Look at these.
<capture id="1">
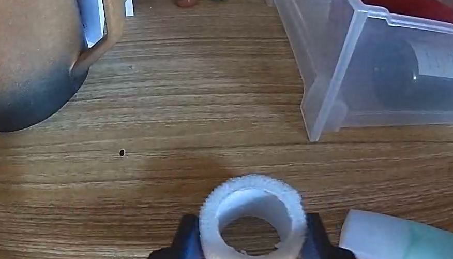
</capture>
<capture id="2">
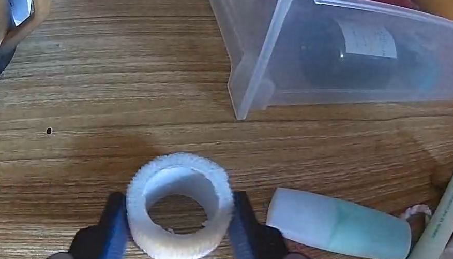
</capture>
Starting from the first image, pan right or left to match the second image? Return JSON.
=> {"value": "right"}
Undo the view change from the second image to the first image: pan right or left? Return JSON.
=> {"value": "right"}
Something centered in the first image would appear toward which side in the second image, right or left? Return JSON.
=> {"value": "left"}
